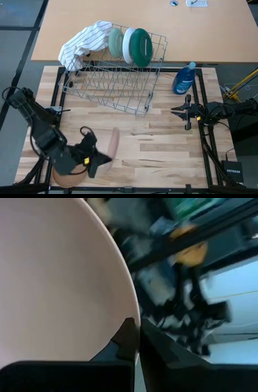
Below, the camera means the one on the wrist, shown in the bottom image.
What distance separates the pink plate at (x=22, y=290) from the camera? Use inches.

5.6 inches

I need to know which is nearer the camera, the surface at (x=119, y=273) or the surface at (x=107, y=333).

The surface at (x=119, y=273)

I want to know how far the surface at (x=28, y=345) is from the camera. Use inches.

6.0 inches

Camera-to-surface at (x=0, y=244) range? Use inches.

5.0 inches

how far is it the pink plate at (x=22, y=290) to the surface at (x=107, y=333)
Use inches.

3.2 inches

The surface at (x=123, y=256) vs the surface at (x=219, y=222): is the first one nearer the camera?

No

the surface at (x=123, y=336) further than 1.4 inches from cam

Yes

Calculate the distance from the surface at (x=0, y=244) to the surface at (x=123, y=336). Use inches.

4.8 inches

